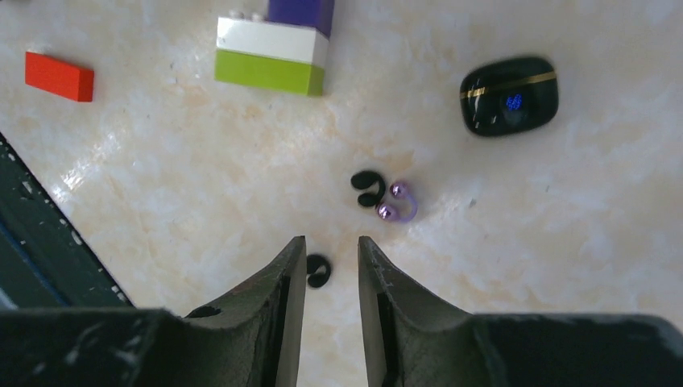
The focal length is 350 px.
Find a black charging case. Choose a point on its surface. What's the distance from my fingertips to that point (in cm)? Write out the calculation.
Where the fingertips would meet: at (332, 244), depth ≈ 14.9 cm
Black charging case: at (508, 89), depth ≈ 19.7 cm
Forward = object depth − fingertip depth = 19.7 − 14.9 = 4.8 cm
Right of the fingertips ≈ 9.9 cm
Down from the fingertips ≈ -8.1 cm
Total distance = √(forward² + right² + down²) = √(4.8² + 9.9² + (-8.1)²) = 13.7 cm
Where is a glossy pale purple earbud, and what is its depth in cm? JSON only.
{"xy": [387, 211], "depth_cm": 24.5}
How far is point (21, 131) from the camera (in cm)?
30.3
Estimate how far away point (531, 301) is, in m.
0.247
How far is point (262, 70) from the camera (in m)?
0.215
